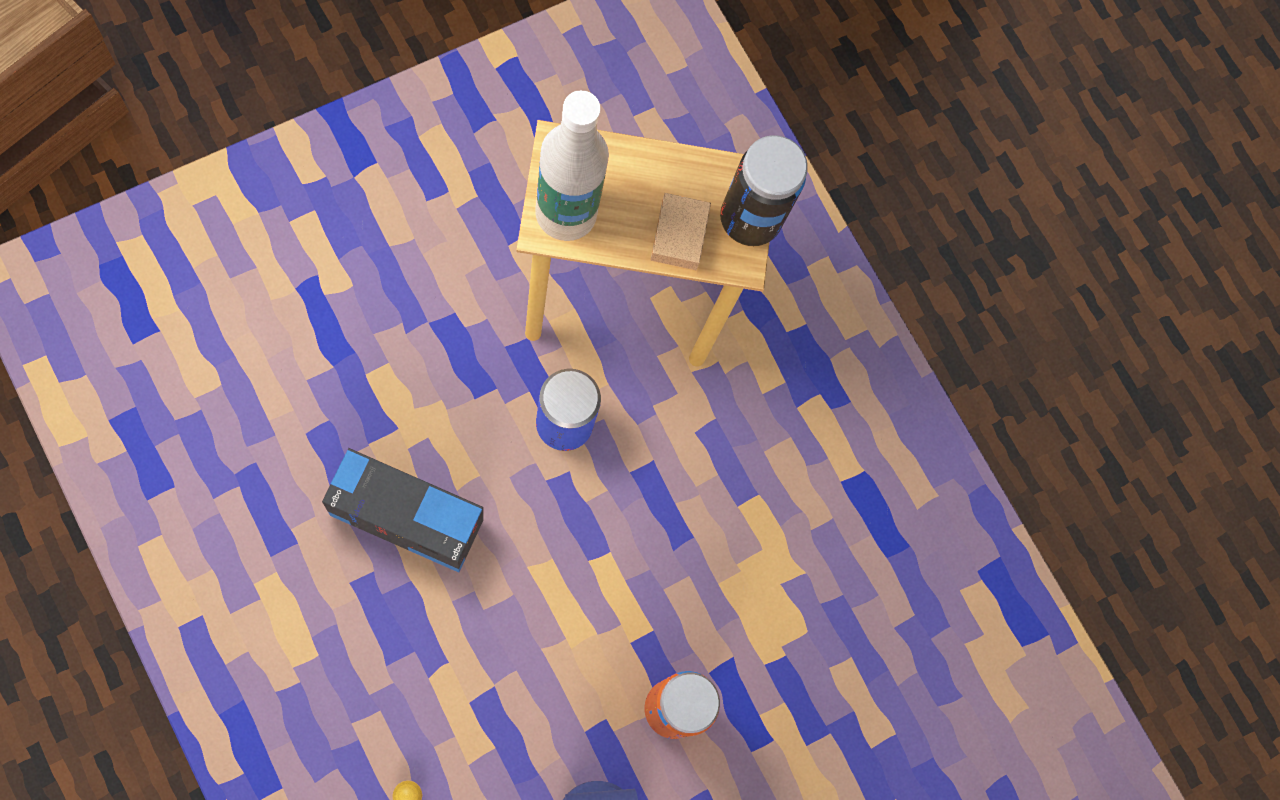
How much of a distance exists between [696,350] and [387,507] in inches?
15.38

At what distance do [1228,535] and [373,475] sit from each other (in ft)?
5.29

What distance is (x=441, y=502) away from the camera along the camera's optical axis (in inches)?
61.64

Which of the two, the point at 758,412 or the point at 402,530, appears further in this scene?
the point at 758,412

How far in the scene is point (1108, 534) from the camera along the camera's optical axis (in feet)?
8.21

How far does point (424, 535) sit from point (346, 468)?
0.11 meters

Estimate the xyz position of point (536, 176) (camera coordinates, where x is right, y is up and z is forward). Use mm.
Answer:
(-101, 217, 1434)

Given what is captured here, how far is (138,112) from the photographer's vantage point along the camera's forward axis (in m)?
2.51

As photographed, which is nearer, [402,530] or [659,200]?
[659,200]

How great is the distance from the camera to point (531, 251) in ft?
4.64

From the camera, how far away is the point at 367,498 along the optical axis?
155.9 cm

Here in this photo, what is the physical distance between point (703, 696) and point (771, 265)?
1.792 feet

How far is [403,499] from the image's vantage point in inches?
61.51

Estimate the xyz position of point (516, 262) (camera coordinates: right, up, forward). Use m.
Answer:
(-0.145, 0.162, 1.735)

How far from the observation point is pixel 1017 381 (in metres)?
2.55

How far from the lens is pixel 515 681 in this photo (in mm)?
1616

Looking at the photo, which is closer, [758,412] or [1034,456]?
[758,412]

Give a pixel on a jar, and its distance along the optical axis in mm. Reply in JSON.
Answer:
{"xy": [682, 705], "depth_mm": 1485}
